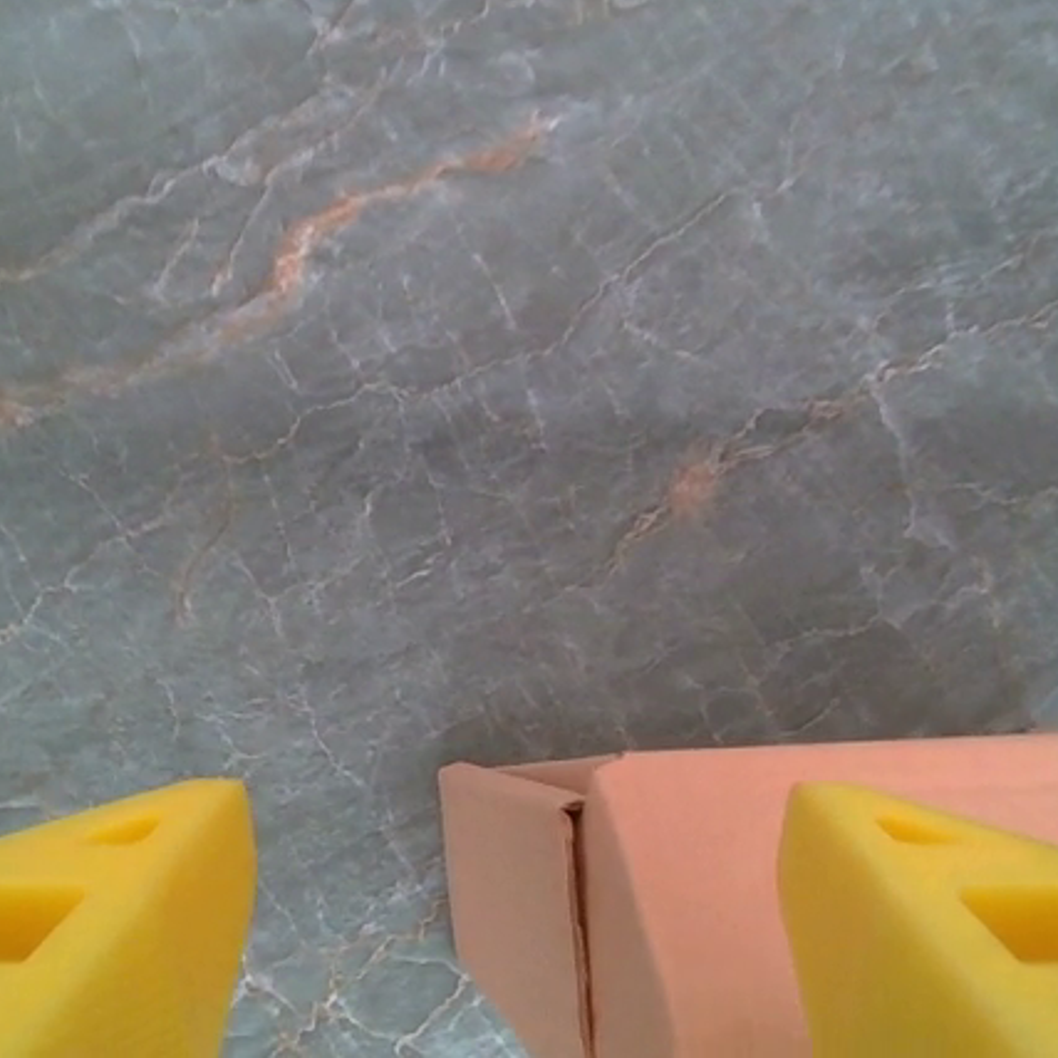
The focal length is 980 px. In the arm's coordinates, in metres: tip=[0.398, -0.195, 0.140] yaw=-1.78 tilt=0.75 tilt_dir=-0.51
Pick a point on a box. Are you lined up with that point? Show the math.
Box: pixel (610, 878)
Spot straight below the gripper: (372, 771)
Offset right in the image ≈ 0.016 m
Offset up in the image ≈ -0.008 m
Image right, in the arm's axes = (cos(yaw), sin(yaw)) = (cos(-1.78), sin(-1.78)) = (-0.208, -0.978)
Image up, in the arm's axes = (-sin(yaw), cos(yaw)) = (0.978, -0.208)
Move = offset right × image right + offset up × image up = 0.016 × (-0.208, -0.978) + (-0.008) × (0.978, -0.208) = (-0.011, -0.014) m
Goal = tip + move = (0.398, -0.195) + (-0.011, -0.014) = (0.387, -0.209) m
Length of the move = √((-0.011)² + (-0.014)²) = 0.018 m
Lined up (within 0.02 m)? 0.018 < 0.02, so yes
